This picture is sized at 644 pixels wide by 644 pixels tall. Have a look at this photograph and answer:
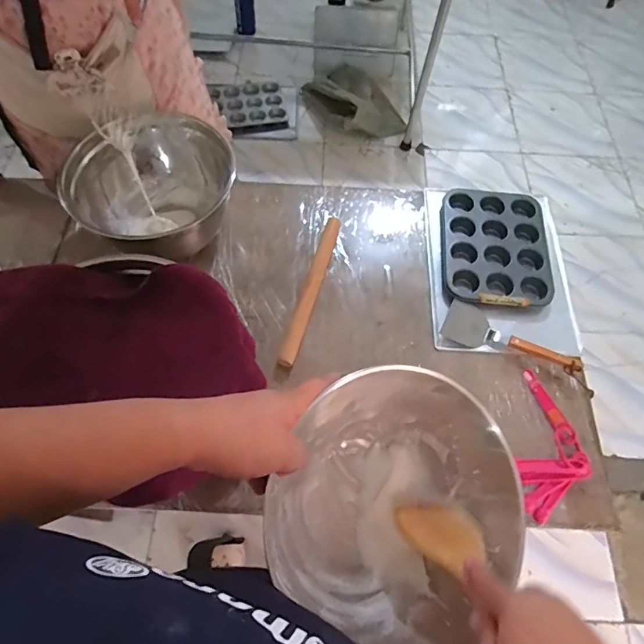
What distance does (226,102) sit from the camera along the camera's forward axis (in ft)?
5.97

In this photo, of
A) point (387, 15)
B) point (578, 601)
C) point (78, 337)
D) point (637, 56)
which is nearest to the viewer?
point (78, 337)

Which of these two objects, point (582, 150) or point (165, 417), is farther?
point (582, 150)

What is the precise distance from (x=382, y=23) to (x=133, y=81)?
1327 mm

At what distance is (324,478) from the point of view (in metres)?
0.46

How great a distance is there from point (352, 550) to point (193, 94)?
834 millimetres

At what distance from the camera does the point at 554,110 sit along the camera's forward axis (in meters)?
1.85

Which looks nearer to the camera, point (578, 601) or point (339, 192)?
point (339, 192)

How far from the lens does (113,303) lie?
2.146 ft

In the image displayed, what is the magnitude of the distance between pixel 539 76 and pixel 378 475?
6.998 ft

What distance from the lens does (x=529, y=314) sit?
0.81 metres

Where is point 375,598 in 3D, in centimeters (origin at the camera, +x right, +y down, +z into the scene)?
(4.9, 25.3, 42.3)

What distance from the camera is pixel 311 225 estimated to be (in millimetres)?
885

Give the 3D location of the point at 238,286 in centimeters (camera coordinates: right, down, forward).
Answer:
(-14.9, -6.4, 82.5)

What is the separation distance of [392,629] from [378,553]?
64 mm

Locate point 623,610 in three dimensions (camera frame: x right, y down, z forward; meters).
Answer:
(0.744, 0.712, 1.142)

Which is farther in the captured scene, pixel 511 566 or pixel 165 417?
pixel 511 566

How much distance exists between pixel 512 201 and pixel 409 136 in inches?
39.96

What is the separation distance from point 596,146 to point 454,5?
0.92 m

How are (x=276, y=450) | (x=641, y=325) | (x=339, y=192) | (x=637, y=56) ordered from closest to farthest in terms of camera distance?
(x=276, y=450) < (x=339, y=192) < (x=641, y=325) < (x=637, y=56)

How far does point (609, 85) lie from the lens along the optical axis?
1.96 meters

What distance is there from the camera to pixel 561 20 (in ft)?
6.91

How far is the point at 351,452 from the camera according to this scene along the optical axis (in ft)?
1.55
